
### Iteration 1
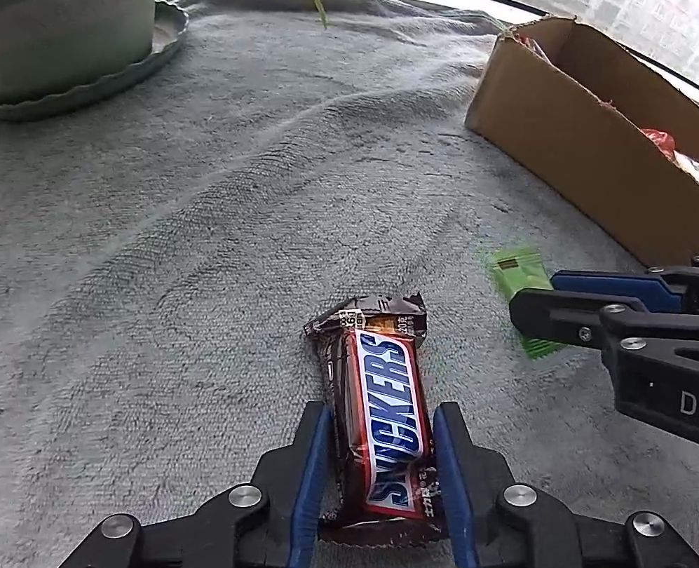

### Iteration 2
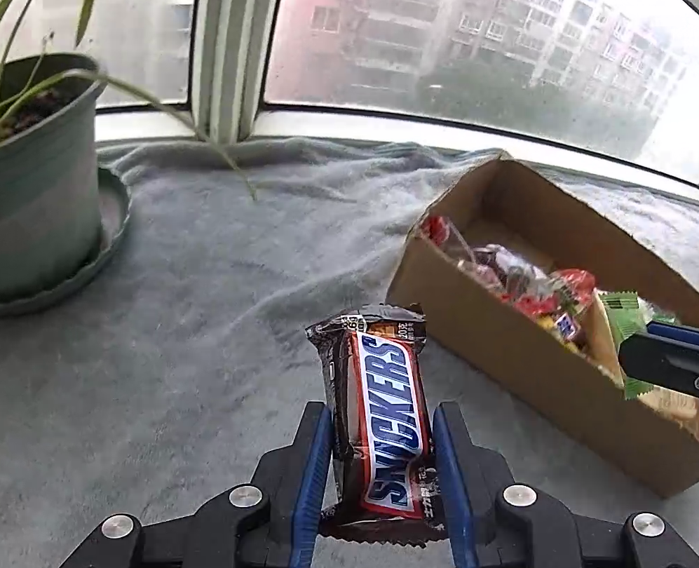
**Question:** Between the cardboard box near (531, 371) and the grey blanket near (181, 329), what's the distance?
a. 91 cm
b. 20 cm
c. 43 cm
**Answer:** b.

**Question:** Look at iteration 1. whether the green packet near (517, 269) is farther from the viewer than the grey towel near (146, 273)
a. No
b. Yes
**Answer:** b.

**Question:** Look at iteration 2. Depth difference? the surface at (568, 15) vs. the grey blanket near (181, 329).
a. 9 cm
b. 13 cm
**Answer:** b.

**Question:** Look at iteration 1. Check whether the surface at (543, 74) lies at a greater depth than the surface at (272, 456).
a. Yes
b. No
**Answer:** a.

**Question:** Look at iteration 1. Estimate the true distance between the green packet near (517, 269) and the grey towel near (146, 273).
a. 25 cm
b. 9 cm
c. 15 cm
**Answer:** c.

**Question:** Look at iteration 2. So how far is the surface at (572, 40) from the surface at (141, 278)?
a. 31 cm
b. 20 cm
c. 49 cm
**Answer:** c.

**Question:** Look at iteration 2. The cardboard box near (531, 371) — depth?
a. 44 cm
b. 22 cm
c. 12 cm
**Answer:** b.

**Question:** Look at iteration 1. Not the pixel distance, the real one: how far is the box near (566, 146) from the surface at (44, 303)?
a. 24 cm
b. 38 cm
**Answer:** a.

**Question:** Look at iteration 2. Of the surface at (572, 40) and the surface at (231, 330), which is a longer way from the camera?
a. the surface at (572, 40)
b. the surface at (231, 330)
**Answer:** a.

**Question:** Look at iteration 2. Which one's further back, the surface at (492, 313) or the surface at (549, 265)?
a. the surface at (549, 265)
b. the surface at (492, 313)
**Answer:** a.

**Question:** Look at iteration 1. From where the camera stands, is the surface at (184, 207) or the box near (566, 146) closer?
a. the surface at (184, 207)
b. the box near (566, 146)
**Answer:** a.

